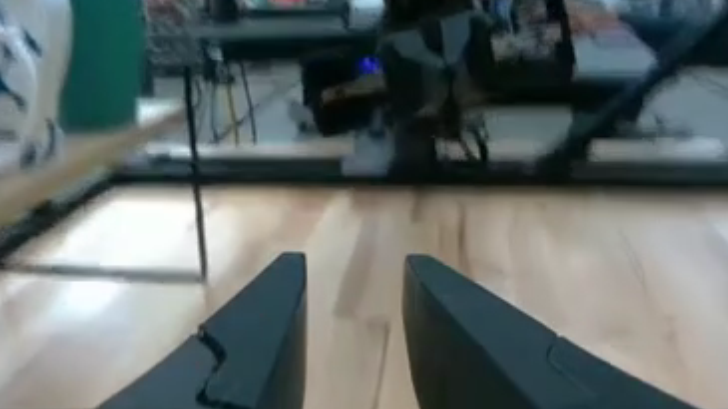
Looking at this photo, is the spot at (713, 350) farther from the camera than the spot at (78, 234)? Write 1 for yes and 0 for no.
0

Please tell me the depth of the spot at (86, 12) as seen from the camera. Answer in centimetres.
about 36.7 centimetres

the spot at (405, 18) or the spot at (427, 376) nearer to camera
the spot at (427, 376)

